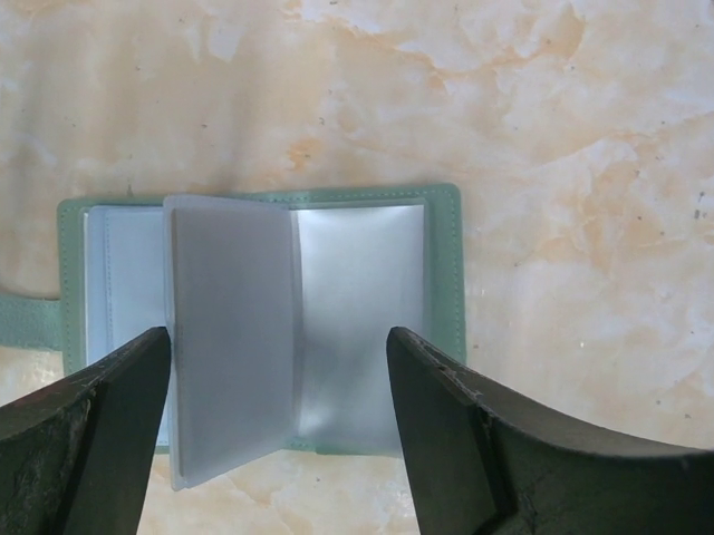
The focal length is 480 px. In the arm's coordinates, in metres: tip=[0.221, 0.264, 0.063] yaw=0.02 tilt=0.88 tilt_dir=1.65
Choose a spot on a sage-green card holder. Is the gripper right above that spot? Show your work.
Sage-green card holder: at (279, 278)
Where the gripper would land: (287, 323)
Error right in the image ≈ -0.004 m
Error up in the image ≈ 0.018 m
Image right, in the arm's axes = (cos(yaw), sin(yaw)) = (cos(0.02), sin(0.02)) = (1.000, 0.020)
Image up, in the arm's axes = (-sin(yaw), cos(yaw)) = (-0.020, 1.000)
Move = error right · image right + error up · image up = -0.004 · (1.000, 0.020) + 0.018 · (-0.020, 1.000) = (-0.004, 0.018) m
Target = tip + move = (0.221, 0.264) + (-0.004, 0.018) = (0.217, 0.282) m
Length of the move = √((-0.004)² + 0.018²) = 0.018 m
Lined up (within 0.02 m)? 0.018 < 0.02, so yes
